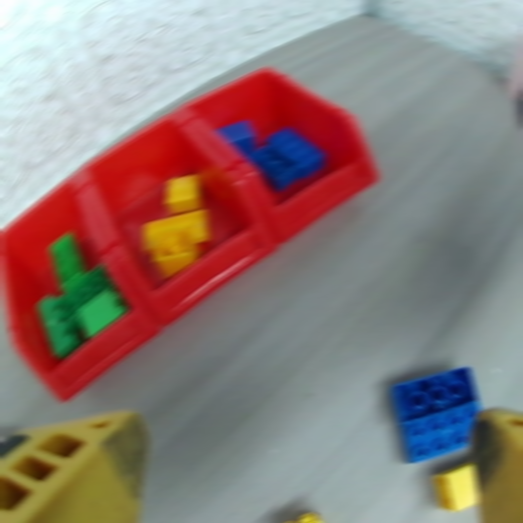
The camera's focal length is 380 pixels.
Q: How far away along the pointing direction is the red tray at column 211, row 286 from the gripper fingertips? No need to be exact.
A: 20 centimetres
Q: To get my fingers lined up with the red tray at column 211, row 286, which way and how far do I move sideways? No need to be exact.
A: 7 centimetres to the left
